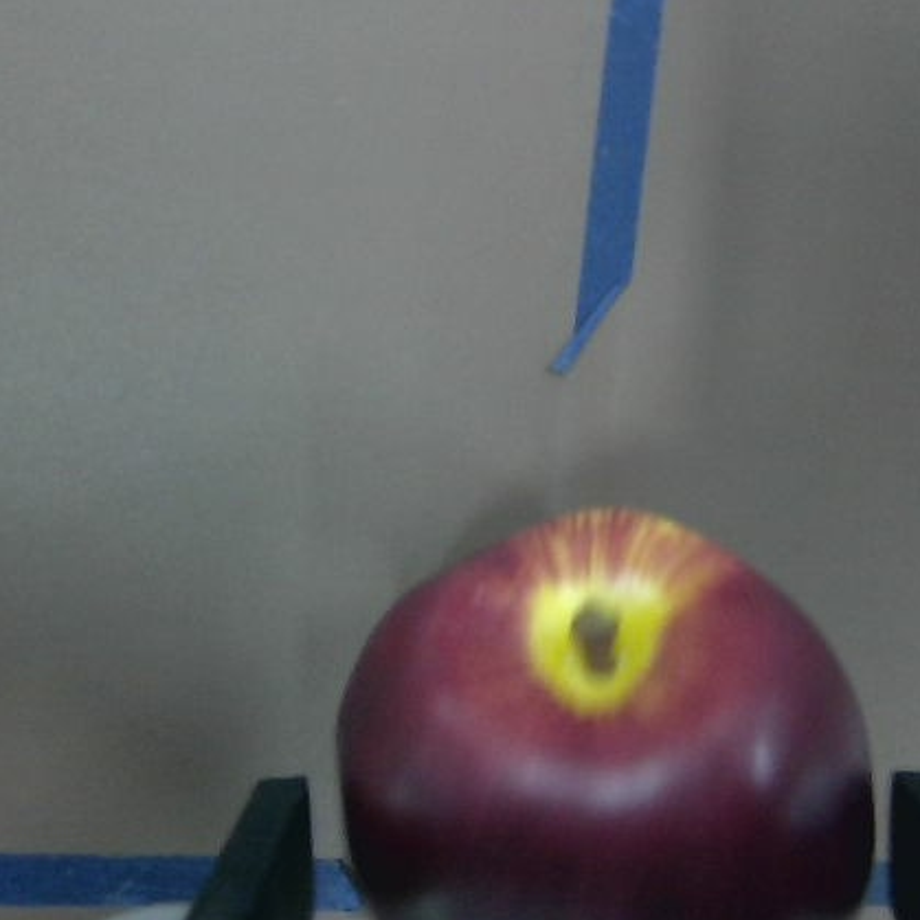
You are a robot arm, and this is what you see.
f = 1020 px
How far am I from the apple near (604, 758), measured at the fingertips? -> 0.9 inches.
